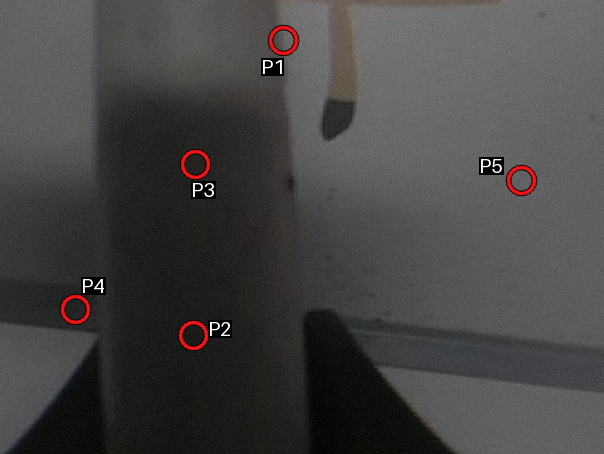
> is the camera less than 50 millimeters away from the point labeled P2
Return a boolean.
false
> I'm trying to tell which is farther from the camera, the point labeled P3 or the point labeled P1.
the point labeled P1
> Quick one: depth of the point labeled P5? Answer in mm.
roughly 147 millimeters
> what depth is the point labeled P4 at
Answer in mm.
roughly 153 millimeters
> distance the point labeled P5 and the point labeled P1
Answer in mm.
roughly 44 millimeters
